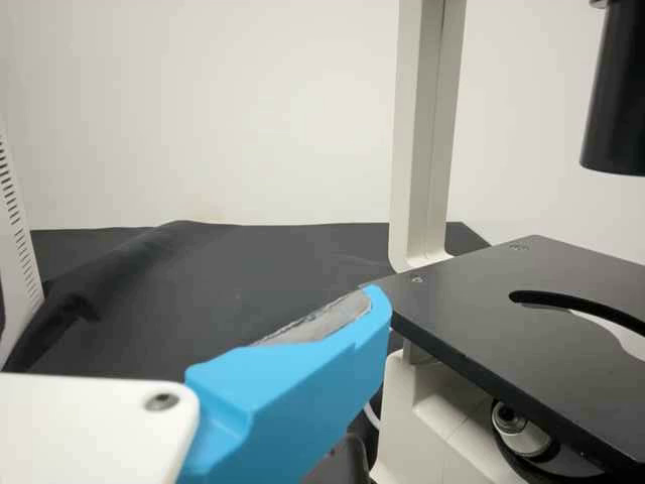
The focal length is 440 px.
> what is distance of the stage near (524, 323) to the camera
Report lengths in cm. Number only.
24.4
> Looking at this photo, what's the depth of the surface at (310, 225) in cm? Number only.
117.5
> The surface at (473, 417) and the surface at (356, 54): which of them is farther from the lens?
surface at (356, 54)
